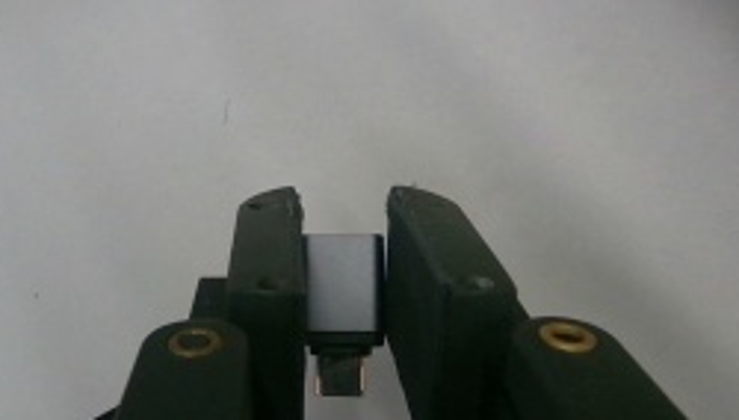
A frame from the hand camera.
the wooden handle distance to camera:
no wooden handle in view
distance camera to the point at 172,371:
7 centimeters
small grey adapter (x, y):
344,291
